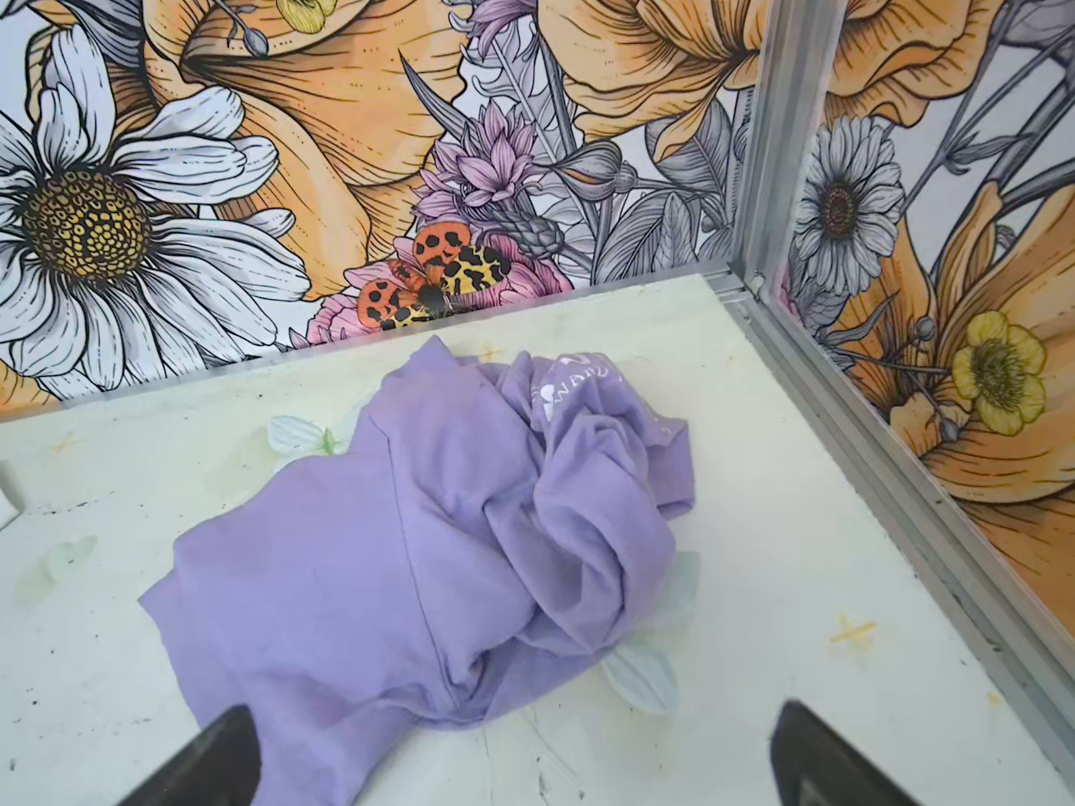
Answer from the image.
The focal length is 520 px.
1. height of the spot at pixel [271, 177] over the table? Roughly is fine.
13 centimeters
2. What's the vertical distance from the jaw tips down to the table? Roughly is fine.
17 centimeters
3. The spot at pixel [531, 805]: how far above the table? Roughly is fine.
0 centimeters
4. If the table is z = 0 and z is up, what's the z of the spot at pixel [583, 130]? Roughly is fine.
12 centimeters
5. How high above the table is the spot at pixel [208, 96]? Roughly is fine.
19 centimeters
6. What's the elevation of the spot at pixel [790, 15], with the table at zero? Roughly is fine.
17 centimeters
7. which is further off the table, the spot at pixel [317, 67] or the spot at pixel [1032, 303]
the spot at pixel [317, 67]
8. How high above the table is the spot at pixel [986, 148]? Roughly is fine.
13 centimeters
